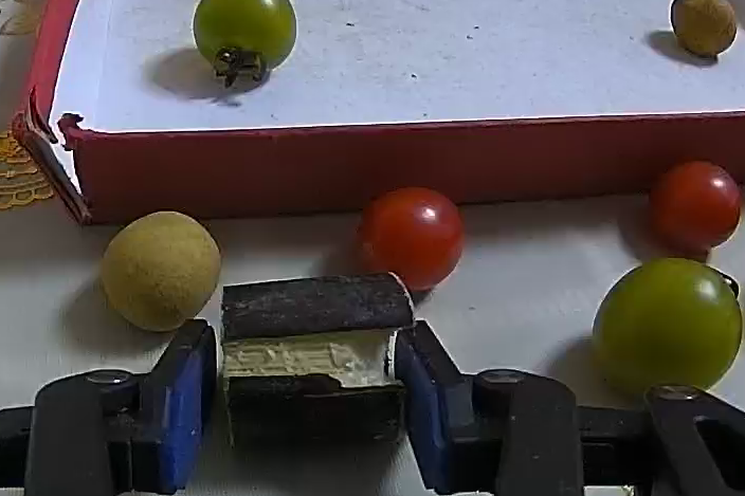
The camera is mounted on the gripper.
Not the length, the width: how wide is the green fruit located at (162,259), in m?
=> 0.027 m.
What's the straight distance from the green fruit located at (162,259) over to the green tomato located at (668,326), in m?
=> 0.111 m.
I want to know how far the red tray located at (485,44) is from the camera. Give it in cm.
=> 30.1 cm.
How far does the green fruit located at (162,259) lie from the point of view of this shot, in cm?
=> 17.1 cm.
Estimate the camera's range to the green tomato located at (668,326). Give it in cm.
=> 15.4 cm.
